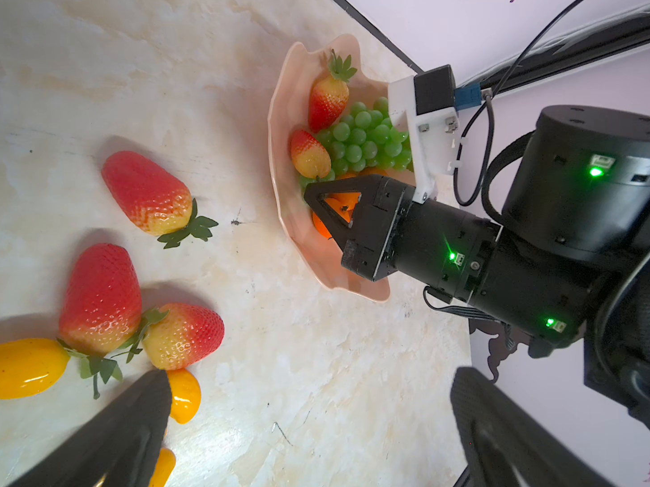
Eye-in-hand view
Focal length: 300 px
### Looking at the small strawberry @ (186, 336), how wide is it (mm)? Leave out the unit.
51

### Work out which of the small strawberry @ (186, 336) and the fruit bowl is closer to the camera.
small strawberry

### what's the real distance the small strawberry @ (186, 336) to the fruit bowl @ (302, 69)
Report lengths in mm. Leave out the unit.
230

